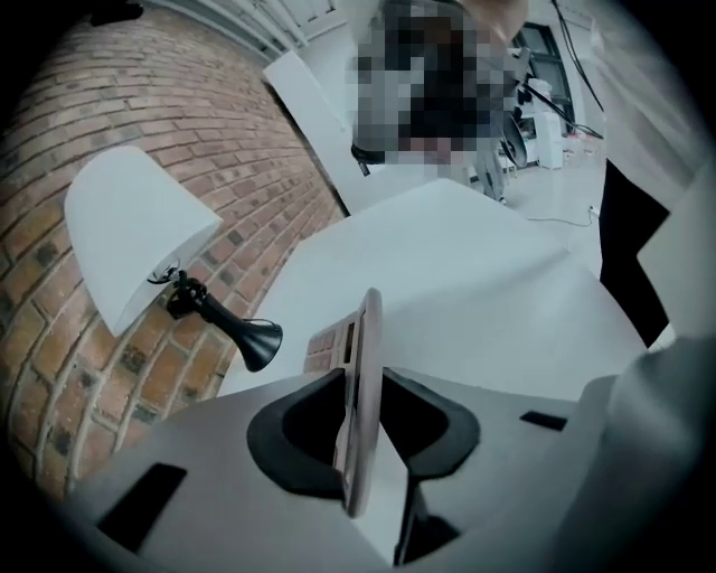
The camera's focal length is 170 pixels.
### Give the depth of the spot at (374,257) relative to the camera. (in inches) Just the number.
12.5

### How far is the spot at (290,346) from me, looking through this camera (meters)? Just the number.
0.251

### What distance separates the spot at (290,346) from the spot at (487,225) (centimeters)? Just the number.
37.6

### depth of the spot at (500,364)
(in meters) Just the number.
0.110

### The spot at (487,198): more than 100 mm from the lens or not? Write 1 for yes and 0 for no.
1

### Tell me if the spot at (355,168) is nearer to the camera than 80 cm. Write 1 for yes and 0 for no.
0

